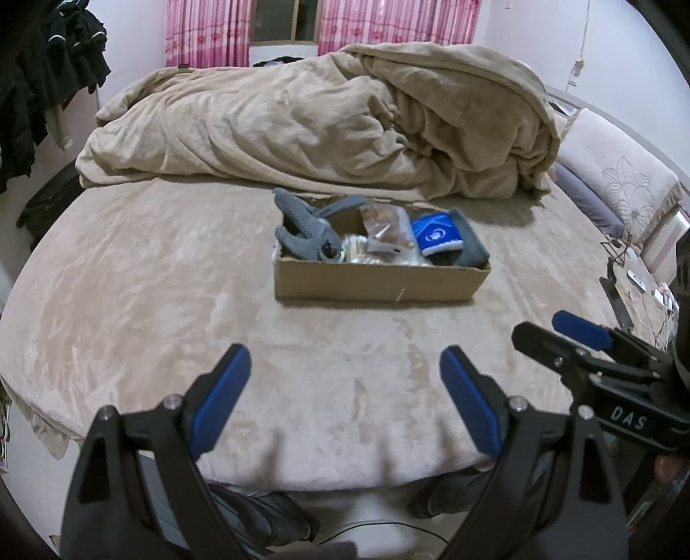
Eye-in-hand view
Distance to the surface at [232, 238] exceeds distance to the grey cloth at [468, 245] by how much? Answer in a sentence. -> The surface at [232, 238] is farther from the camera than the grey cloth at [468, 245] by 0.052 meters.
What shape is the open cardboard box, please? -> Rectangular and shallow
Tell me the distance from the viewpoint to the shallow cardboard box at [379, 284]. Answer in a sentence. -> The shallow cardboard box at [379, 284] appears at a camera distance of 0.283 meters.
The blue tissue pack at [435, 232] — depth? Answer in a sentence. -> The camera is separated from the blue tissue pack at [435, 232] by 0.312 meters.
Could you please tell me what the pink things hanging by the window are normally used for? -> They are curtains, normally used to cover a window for privacy and to block light.
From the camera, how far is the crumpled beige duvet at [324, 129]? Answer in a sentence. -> The depth at the crumpled beige duvet at [324, 129] is 0.390 meters.
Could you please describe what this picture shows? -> A bedroom seen from a gripper camera, with an open cardboard box of small items on a beige plush bed, a bunched-up blanket behind it, and black gripper jaws with blue pads in the foreground.
